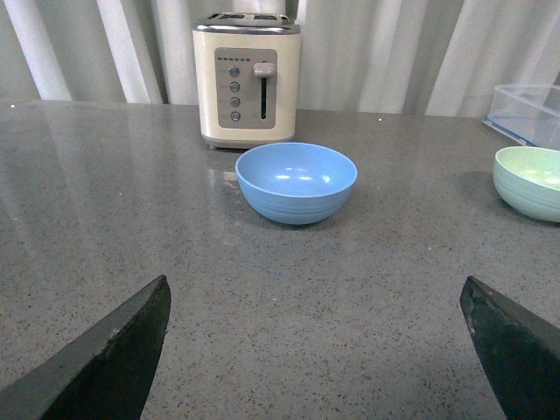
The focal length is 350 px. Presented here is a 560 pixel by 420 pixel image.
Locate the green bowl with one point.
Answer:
[533,180]

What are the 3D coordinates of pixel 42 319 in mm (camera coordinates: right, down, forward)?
(-181, 80, 264)

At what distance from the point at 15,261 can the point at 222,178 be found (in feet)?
0.822

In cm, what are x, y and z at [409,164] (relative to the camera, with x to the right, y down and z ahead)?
(20.5, -8.1, 55.2)

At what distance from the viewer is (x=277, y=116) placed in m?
0.518

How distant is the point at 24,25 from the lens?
0.668m

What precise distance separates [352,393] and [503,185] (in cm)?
33.7

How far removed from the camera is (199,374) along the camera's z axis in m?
0.230

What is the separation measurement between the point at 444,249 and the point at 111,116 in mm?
641

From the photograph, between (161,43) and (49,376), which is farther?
(161,43)

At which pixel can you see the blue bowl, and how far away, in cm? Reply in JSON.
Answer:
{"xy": [297, 182], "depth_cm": 44.5}

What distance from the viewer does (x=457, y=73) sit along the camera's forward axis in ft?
2.372

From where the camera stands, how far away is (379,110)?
2.528 ft

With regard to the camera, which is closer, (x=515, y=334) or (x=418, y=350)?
(x=515, y=334)

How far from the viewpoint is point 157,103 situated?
0.774 meters

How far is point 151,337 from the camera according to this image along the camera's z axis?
0.286 ft

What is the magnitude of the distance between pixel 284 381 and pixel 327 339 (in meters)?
0.047

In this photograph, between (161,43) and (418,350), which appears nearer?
(418,350)

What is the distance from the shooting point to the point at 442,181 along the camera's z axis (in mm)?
503
